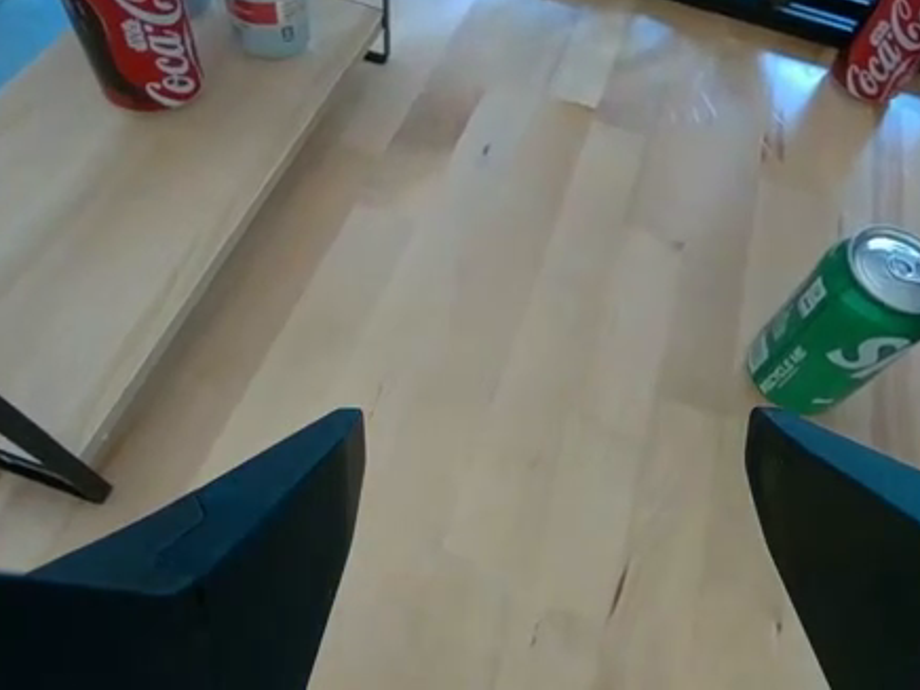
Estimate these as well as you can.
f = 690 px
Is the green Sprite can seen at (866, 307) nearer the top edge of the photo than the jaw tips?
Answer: yes
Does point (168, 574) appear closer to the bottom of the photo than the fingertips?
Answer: yes
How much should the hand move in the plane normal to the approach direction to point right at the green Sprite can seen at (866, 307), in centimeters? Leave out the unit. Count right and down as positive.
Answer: (+18.1, +5.7)
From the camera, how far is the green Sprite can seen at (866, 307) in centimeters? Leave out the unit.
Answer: 34.3
